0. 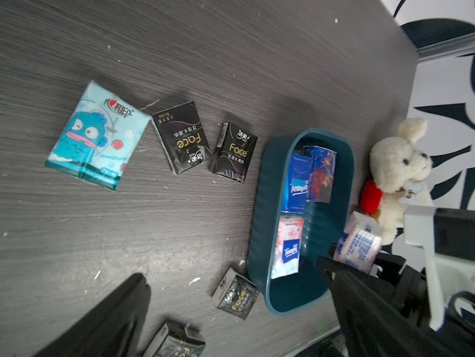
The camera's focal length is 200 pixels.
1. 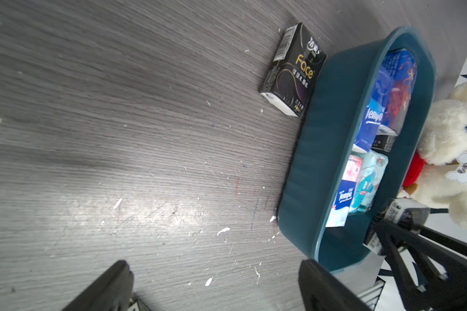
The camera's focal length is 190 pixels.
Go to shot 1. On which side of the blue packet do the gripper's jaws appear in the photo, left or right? left
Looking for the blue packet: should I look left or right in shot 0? left
